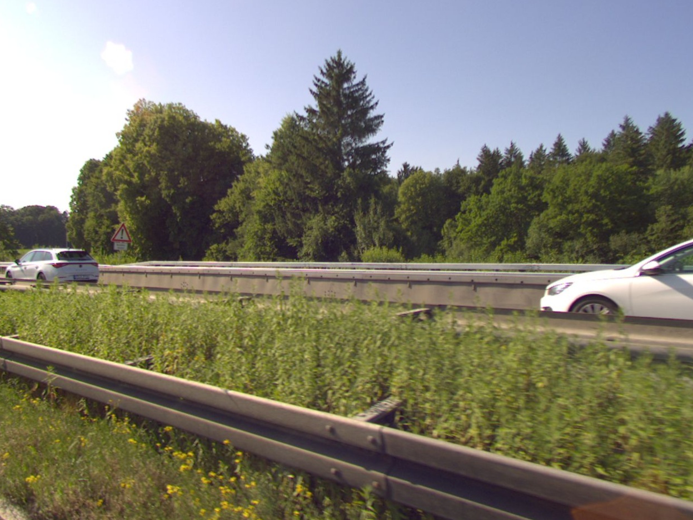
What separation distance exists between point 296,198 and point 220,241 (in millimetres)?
22583

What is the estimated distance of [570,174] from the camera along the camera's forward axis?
77102mm

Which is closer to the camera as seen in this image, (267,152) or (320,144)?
(320,144)

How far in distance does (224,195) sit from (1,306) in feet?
182

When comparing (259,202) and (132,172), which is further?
(132,172)

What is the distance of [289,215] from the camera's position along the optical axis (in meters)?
39.8

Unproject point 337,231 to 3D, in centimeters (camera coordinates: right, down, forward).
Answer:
(-70, -195, 3870)

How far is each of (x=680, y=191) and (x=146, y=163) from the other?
6729 cm

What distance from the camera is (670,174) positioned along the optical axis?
75622mm

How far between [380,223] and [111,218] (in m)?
53.3

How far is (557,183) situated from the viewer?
253 feet

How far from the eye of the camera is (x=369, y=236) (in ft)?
117

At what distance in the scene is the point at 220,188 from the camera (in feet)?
196

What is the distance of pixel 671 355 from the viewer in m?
2.53

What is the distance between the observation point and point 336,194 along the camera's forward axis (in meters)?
41.8

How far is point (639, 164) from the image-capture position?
3205 inches

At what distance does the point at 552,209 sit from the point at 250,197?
43.4m

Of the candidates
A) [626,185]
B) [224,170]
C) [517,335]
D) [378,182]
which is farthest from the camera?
[626,185]

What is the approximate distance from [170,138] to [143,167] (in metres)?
4.58

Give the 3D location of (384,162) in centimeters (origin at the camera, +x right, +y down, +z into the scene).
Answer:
(277, -723, 4223)

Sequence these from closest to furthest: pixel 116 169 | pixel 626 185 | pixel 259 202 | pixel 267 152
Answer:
pixel 259 202 → pixel 267 152 → pixel 116 169 → pixel 626 185

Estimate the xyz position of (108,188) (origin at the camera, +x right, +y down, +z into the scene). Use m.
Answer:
(-29.10, -8.47, 65.52)

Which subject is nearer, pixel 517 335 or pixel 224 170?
pixel 517 335
